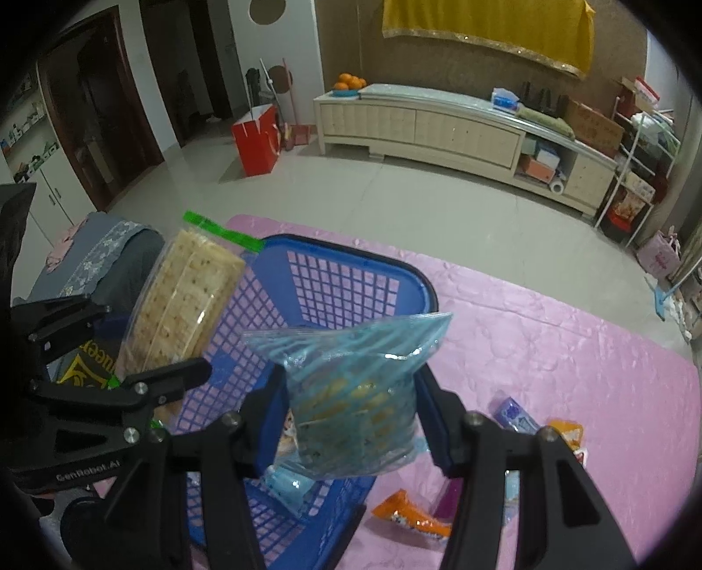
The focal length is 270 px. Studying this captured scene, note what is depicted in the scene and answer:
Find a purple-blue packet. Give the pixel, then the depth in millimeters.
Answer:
[516, 415], 221 millimeters

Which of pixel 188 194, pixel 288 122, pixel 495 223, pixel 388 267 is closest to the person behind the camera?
pixel 388 267

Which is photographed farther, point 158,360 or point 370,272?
point 370,272

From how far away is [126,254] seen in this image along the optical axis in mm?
472

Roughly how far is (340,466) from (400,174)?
4.506 feet

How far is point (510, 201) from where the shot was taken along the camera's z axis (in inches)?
43.61

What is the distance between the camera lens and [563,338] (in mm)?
279

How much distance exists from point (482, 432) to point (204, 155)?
242.8 centimetres

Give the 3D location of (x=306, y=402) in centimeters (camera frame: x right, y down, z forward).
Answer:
(-1.8, 4.1, 10.0)

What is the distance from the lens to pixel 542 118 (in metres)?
0.799

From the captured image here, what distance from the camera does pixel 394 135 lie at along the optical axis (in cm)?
119.1

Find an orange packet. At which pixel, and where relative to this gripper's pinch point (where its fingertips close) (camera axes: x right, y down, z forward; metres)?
(407, 513), offset (0.046, 0.146, 0.040)

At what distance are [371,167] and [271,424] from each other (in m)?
1.439

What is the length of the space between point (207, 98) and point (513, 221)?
356.6 cm

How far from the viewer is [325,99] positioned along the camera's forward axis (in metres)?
1.132

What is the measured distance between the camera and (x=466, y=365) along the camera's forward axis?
27.7 cm

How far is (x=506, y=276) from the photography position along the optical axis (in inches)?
34.31

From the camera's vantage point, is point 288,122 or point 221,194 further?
point 288,122

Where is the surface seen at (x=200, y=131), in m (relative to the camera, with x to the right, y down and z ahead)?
(-1.728, -1.907, 2.260)
